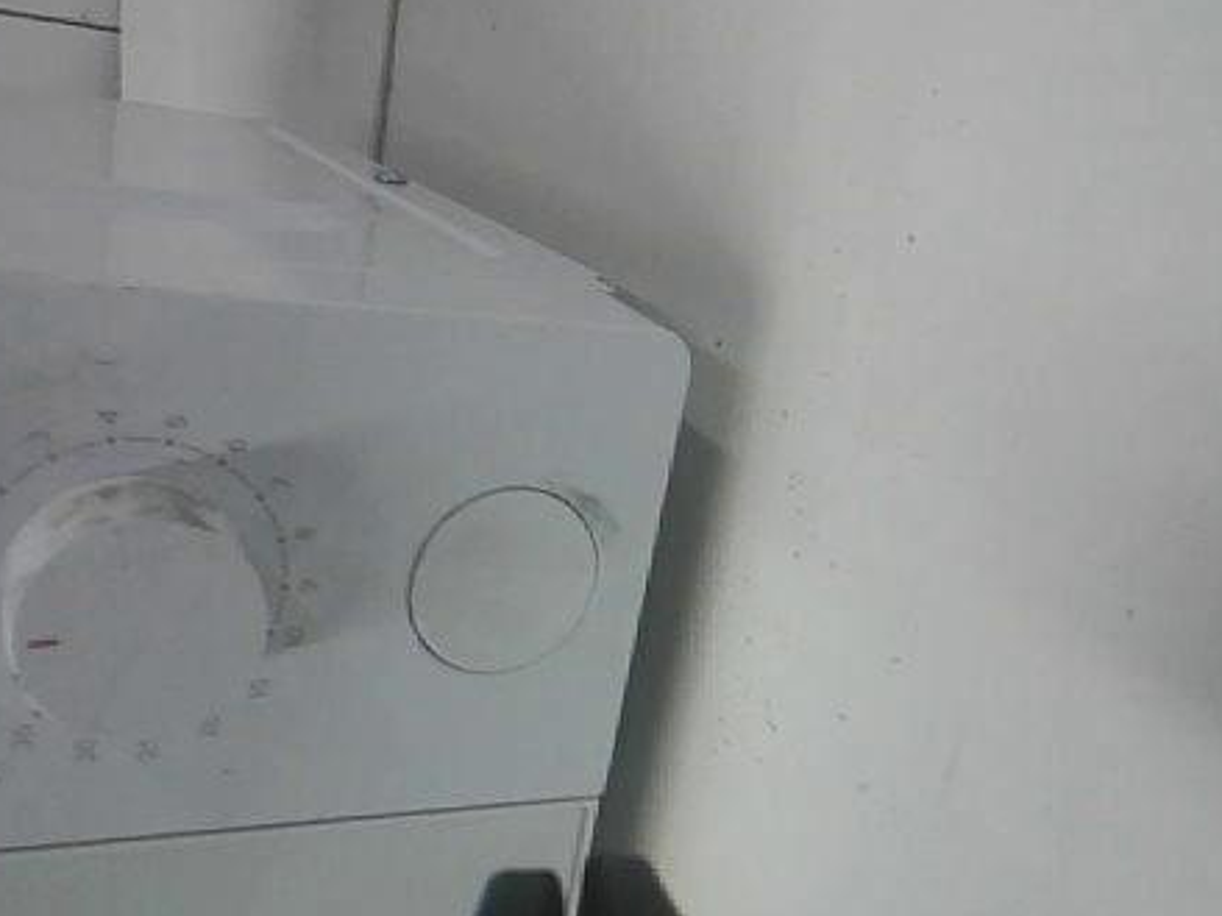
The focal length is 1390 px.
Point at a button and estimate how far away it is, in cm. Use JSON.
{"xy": [505, 580], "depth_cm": 23.8}
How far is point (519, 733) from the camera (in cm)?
25.3
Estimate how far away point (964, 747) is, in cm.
19.5
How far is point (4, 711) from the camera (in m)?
0.21
